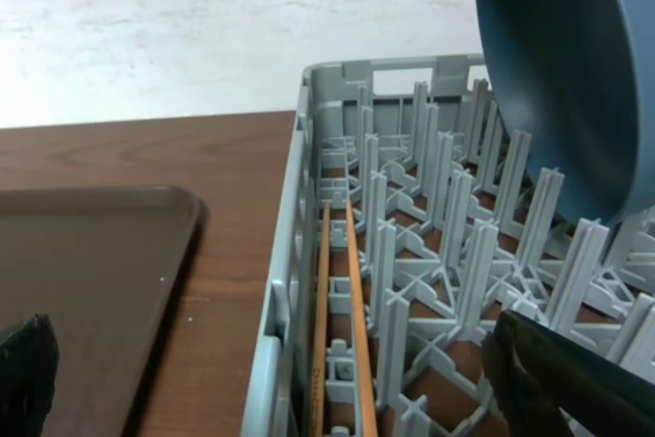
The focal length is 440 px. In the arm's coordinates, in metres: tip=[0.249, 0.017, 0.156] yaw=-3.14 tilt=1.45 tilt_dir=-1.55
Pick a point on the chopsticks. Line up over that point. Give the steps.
Chopsticks: at (358, 315)
Spot straight below the gripper: below the image
Offset right in the image ≈ 0.040 m
Offset up in the image ≈ 0.132 m
Image right, in the arm's axes = (cos(yaw), sin(yaw)) = (cos(-3.14), sin(-3.14)) = (-1.000, -0.002)
Image up, in the arm's axes = (-sin(yaw), cos(yaw)) = (0.002, -1.000)
Move = offset right · image right + offset up · image up = 0.040 · (-1.000, -0.002) + 0.132 · (0.002, -1.000) = (-0.040, -0.132) m
New position = tip + move = (0.249, 0.017) + (-0.040, -0.132) = (0.209, -0.115) m
Length of the move = √((-0.040)² + (-0.132)²) = 0.138 m
Lined up before the move (within 0.02 m)? 0.138 ≥ 0.02, so no
